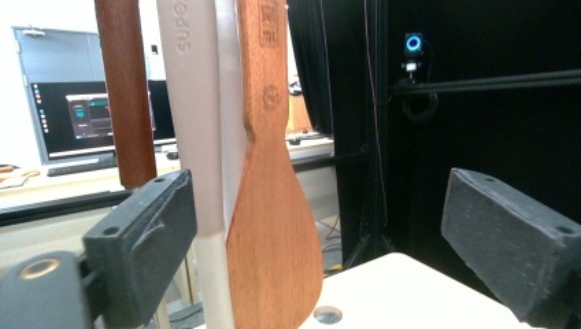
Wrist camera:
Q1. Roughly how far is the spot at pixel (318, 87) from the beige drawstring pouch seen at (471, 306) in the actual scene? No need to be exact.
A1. This photo doesn't show any beige drawstring pouch.

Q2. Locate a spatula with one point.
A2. (274, 226)

